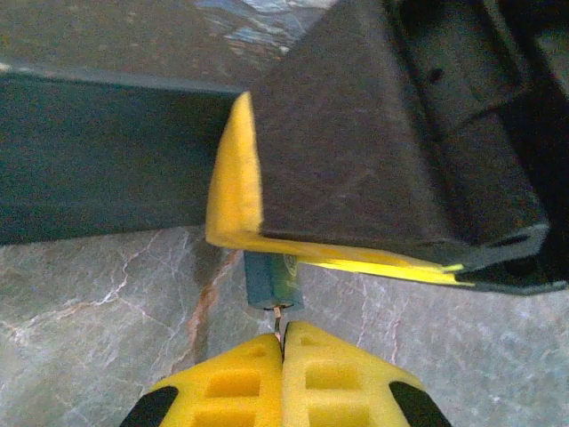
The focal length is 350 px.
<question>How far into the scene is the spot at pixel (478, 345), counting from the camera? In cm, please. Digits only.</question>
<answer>18.2</answer>
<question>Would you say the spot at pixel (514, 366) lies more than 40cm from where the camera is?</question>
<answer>No</answer>
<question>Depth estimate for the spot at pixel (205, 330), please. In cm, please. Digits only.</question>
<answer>12.6</answer>
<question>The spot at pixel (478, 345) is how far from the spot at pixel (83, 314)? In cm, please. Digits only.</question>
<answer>18.5</answer>
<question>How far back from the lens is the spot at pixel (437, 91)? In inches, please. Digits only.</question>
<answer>2.1</answer>
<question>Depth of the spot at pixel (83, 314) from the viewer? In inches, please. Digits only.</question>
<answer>4.4</answer>
